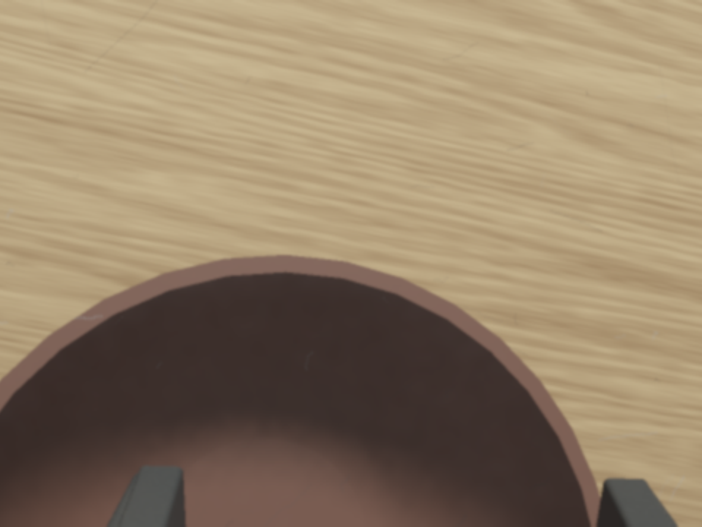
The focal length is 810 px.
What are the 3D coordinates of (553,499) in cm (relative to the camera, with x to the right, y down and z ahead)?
(3.9, 4.5, 15.8)

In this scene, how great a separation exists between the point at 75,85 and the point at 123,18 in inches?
0.74

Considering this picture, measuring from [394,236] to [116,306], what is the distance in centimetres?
7.5

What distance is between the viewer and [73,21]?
17.8cm

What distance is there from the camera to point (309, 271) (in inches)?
5.55

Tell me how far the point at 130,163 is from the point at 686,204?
0.135 m

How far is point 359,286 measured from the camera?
0.145 m

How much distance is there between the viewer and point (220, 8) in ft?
0.607

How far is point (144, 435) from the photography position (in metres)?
0.170

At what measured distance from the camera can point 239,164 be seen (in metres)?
0.184

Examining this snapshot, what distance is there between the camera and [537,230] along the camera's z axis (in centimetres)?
19.7

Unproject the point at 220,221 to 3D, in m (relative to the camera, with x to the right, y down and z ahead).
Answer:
(-0.029, -0.009, 0.182)

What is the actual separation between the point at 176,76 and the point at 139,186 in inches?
1.03

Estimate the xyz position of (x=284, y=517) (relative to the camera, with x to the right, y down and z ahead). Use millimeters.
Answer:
(-14, 55, 177)

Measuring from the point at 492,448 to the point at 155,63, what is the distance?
11.1 centimetres

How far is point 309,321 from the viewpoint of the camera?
164 millimetres

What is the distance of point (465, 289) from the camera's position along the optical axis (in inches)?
7.57

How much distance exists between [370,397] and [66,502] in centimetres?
6.6
